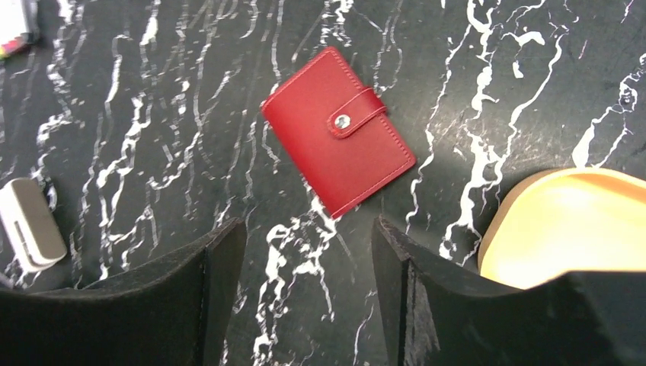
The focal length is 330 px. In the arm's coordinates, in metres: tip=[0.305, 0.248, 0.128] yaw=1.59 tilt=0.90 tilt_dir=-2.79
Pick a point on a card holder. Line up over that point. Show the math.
Card holder: at (336, 140)
Going straight down, the gripper lands at: (359, 206)
Error right in the image ≈ -0.016 m
Error up in the image ≈ 0.046 m
Image right, in the arm's axes = (cos(yaw), sin(yaw)) = (cos(1.59), sin(1.59)) = (-0.019, 1.000)
Image up, in the arm's axes = (-sin(yaw), cos(yaw)) = (-1.000, -0.019)
Move = error right × image right + error up × image up = -0.016 × (-0.019, 1.000) + 0.046 × (-1.000, -0.019) = (-0.046, -0.017) m
New position = tip + move = (0.305, 0.248) + (-0.046, -0.017) = (0.259, 0.231) m
Length of the move = √((-0.046)² + (-0.017)²) = 0.049 m
Lined up to begin with (within 0.02 m)? 0.049 ≥ 0.02, so no
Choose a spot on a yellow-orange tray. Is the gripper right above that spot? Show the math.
Yellow-orange tray: at (564, 221)
Going straight down, the gripper lands at: (359, 206)
Error right in the image ≈ 0.129 m
Error up in the image ≈ -0.008 m
Image right, in the arm's axes = (cos(yaw), sin(yaw)) = (cos(1.59), sin(1.59)) = (-0.019, 1.000)
Image up, in the arm's axes = (-sin(yaw), cos(yaw)) = (-1.000, -0.019)
Move = error right × image right + error up × image up = 0.129 × (-0.019, 1.000) + (-0.008) × (-1.000, -0.019) = (0.006, 0.129) m
New position = tip + move = (0.305, 0.248) + (0.006, 0.129) = (0.311, 0.377) m
Length of the move = √(0.006² + 0.129²) = 0.129 m
Lined up (within 0.02 m)? 0.129 ≥ 0.02, so no
